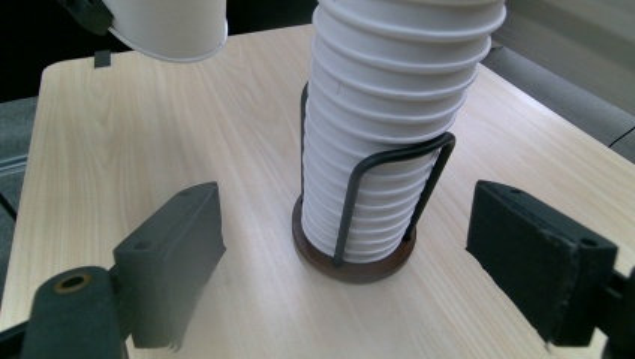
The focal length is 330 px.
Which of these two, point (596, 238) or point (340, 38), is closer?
point (596, 238)

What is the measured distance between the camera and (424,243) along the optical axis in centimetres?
28.4

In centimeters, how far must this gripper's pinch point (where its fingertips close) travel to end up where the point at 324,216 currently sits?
11.4

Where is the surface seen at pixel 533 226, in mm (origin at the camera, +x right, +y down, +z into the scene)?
(49, 11, 73)

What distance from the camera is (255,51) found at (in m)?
0.495

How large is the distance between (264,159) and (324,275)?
0.143 metres

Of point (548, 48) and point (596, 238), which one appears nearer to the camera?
point (596, 238)

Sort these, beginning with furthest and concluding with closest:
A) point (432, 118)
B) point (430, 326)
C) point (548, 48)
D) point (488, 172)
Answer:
point (548, 48) → point (488, 172) → point (430, 326) → point (432, 118)

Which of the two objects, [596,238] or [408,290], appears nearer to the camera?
[596,238]

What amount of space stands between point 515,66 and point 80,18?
1.887 meters

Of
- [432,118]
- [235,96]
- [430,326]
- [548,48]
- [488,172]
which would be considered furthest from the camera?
[548,48]

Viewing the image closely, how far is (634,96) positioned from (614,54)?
162 millimetres

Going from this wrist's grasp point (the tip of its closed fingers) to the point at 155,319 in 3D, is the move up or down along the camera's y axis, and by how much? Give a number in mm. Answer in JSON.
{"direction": "down", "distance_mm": 22}

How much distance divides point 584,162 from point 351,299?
0.319 m

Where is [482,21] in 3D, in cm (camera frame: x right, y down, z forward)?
(6.7, -6.3, 13.0)

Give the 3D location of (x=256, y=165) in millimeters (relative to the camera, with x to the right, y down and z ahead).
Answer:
(-62, -14, 335)

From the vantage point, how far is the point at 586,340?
0.069m

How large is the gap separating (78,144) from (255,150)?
18.9cm

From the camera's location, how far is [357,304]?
245 millimetres

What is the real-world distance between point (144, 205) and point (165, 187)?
2.5 cm

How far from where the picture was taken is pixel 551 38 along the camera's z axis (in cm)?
131.0

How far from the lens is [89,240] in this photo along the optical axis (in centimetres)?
26.9

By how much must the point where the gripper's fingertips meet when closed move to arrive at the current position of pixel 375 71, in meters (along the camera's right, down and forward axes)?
(0.017, -0.054, 0.030)

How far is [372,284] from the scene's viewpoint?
10.05 inches

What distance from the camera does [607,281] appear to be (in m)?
0.065

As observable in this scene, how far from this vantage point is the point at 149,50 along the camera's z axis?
204 mm

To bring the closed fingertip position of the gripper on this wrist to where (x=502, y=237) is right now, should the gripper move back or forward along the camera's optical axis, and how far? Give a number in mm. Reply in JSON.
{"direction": "back", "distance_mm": 29}
